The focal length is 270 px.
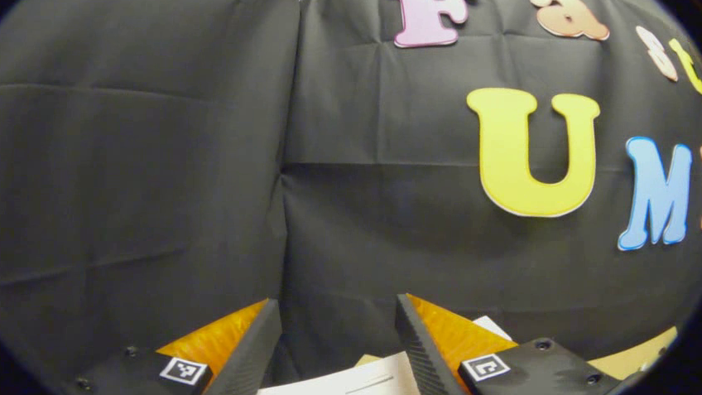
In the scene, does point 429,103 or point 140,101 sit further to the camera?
point 429,103

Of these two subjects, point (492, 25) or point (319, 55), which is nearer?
point (492, 25)

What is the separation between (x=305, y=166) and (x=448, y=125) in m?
0.427

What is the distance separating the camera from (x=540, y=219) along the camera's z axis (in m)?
0.497

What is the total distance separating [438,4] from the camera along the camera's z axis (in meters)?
0.586

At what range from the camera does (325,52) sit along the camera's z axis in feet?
2.578

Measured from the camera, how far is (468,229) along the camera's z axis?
1.888ft

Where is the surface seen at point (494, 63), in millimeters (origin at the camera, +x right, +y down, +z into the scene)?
(384, -388, 532)

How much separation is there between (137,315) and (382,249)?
2.123 feet

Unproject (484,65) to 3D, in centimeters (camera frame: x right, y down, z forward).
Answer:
(35.8, -38.2, 54.6)

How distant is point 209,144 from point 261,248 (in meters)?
0.362

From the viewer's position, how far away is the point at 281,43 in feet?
2.482

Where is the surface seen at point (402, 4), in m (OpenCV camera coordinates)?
(0.188, -0.720, 0.642)

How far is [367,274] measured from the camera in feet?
2.230

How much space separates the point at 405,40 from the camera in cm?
64.9

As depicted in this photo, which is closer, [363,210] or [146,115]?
[146,115]

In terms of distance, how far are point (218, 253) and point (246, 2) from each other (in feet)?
2.955

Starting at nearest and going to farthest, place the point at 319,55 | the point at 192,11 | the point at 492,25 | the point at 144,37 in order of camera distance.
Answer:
the point at 144,37 < the point at 192,11 < the point at 492,25 < the point at 319,55

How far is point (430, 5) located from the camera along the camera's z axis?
60.0cm

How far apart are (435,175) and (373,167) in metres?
0.162

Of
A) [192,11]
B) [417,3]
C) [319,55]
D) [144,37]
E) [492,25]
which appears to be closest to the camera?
[144,37]

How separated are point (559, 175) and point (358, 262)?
57.0 cm

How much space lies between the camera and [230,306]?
62.9 centimetres
